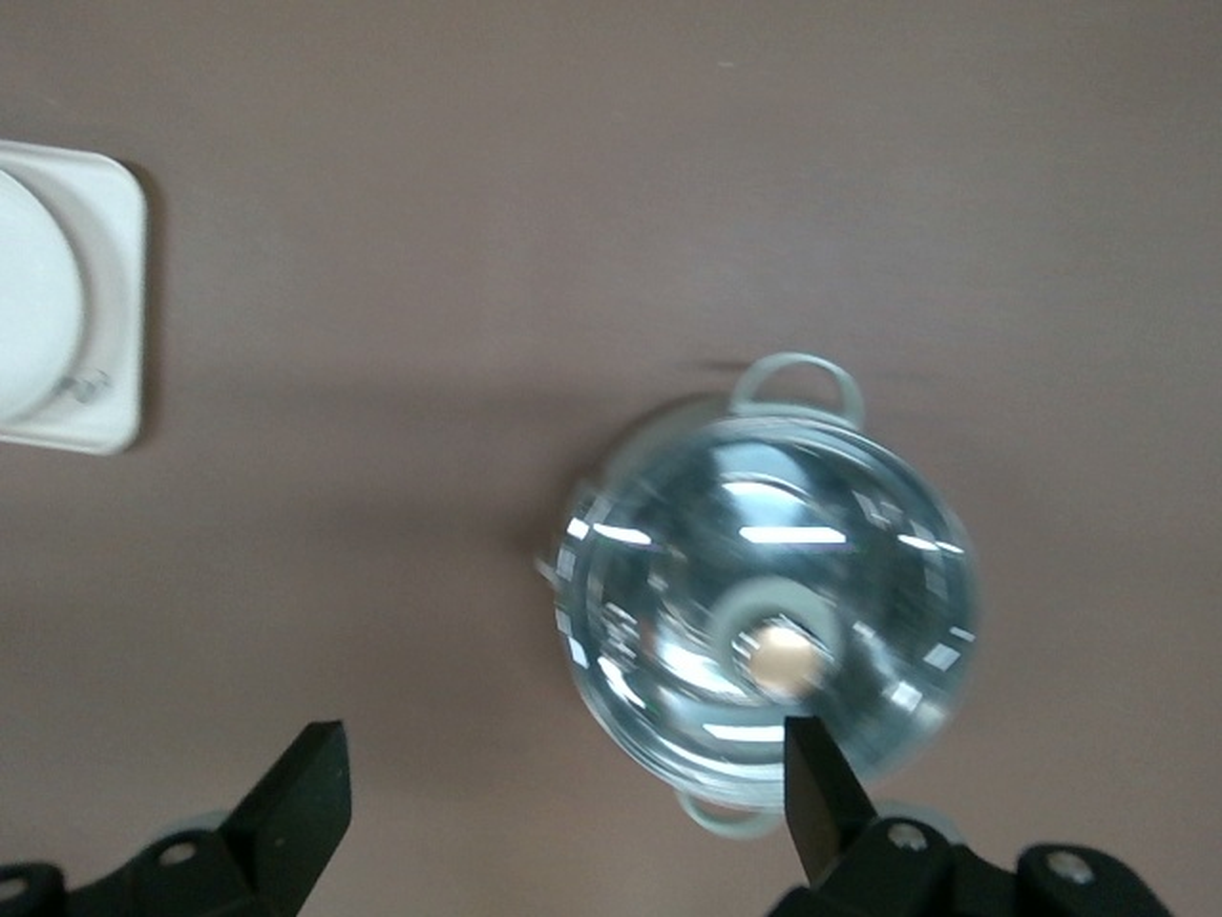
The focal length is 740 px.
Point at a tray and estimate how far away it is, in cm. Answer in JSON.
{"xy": [119, 306], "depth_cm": 55.5}
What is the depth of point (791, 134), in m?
0.513
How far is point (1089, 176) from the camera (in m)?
0.506
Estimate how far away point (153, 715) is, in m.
0.615
